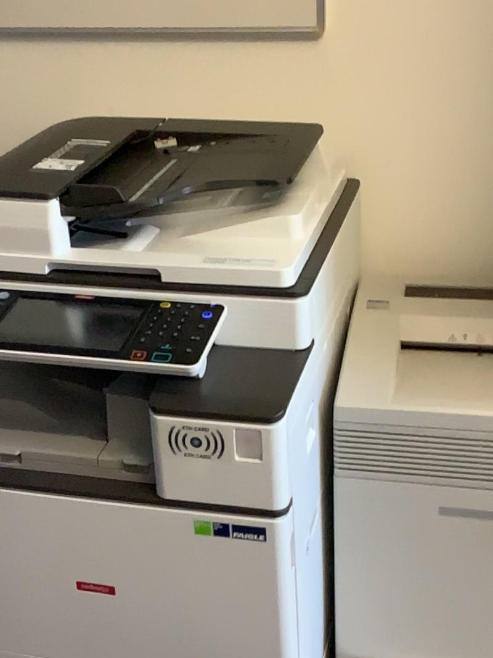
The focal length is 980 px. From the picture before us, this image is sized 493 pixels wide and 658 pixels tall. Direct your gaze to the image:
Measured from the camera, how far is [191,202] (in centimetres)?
159

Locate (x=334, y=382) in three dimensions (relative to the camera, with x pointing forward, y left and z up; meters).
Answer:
(1.53, -0.14, -0.08)

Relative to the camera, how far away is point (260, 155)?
5.68ft

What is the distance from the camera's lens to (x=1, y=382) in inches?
60.8

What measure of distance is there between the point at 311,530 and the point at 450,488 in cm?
24

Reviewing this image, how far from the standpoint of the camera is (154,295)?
1388 mm

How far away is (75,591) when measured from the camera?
4.86ft

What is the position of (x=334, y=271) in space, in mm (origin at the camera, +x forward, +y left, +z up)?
(1499, -135, 88)

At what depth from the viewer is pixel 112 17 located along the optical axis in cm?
176

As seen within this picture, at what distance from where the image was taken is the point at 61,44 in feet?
5.95

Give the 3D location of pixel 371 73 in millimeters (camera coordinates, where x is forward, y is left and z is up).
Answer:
(1721, -221, 453)

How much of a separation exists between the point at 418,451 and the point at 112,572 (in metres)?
0.49

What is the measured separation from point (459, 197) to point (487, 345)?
34 cm

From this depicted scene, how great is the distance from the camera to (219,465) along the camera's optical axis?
131 cm

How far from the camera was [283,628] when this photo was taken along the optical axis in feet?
4.85
